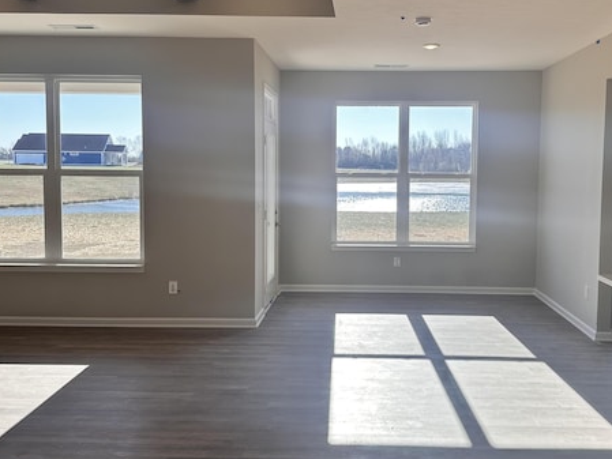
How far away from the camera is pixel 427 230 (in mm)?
6544

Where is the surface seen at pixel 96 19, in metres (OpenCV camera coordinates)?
(-1.61, -1.62, 4.40)

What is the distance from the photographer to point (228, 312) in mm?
5154

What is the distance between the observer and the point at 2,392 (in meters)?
3.74

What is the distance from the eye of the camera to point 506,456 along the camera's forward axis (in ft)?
8.95

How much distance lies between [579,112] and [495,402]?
9.88 ft

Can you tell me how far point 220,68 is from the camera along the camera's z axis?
16.2 feet

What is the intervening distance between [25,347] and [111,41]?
2671 mm

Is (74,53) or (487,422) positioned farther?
(74,53)

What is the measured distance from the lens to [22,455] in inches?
116

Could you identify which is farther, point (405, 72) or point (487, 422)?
point (405, 72)

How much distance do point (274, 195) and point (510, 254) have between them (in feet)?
9.32

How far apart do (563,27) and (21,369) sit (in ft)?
15.6

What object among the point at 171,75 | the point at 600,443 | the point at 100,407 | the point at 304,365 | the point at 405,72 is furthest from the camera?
the point at 405,72

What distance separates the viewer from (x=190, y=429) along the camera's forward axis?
3156 millimetres

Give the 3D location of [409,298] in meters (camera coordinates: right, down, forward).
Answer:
(1.17, 0.78, 6.17)

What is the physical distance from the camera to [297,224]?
6.64m

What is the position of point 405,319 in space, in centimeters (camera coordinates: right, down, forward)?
(96, 87, 531)

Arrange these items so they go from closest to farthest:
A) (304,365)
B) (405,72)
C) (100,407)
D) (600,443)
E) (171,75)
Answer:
(600,443)
(100,407)
(304,365)
(171,75)
(405,72)

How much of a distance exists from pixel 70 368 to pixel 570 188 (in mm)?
4607

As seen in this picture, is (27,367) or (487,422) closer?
(487,422)

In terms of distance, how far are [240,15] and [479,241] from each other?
3821 mm

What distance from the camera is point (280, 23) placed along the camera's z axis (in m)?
4.29
